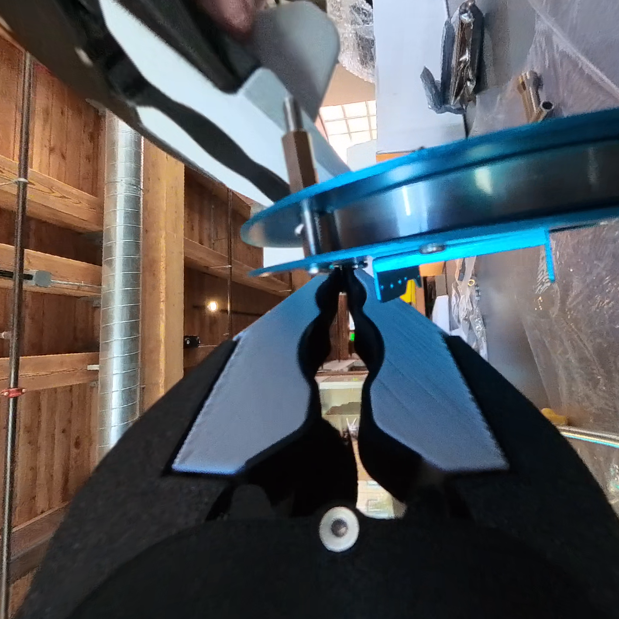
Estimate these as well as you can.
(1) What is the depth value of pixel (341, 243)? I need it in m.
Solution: 0.088
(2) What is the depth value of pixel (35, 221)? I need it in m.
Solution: 2.844
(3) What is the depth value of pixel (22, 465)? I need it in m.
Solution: 2.725
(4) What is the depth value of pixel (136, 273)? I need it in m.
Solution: 2.854
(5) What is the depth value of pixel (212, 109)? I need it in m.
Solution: 0.115
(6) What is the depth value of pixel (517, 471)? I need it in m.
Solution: 0.060
